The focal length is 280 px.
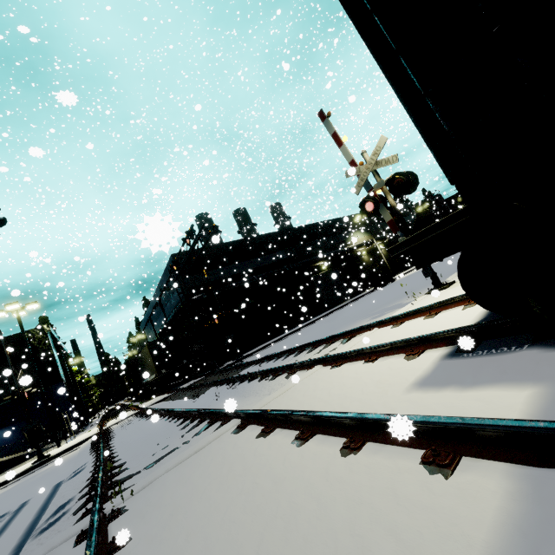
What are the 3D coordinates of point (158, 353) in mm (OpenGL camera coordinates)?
(-9373, -5964, -21812)

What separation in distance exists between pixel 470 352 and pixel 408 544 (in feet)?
7.83

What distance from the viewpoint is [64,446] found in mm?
16906

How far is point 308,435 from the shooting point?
2.87m

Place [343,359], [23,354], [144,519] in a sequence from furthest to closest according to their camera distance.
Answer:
[23,354] > [343,359] > [144,519]

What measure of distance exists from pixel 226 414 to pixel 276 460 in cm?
269

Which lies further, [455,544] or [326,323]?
[326,323]

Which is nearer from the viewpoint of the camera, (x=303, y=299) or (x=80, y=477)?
(x=80, y=477)

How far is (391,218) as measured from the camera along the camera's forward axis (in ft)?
30.2

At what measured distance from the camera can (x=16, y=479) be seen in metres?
13.2

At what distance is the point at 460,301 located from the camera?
5.27 meters

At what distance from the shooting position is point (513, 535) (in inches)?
45.2

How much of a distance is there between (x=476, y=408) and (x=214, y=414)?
16.2 feet

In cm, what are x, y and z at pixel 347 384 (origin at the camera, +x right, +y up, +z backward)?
(99, -152, -394)

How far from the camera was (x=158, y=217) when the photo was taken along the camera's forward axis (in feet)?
3.63

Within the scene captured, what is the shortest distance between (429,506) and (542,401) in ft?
3.62

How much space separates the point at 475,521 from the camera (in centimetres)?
128

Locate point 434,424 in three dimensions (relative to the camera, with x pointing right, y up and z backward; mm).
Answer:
(1034, -971, -1833)

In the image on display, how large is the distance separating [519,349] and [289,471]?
2.45 metres

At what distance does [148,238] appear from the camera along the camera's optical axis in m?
1.08

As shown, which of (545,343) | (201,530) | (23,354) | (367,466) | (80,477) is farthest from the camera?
(23,354)

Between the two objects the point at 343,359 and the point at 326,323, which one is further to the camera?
the point at 326,323

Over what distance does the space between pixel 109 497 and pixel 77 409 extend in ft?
130
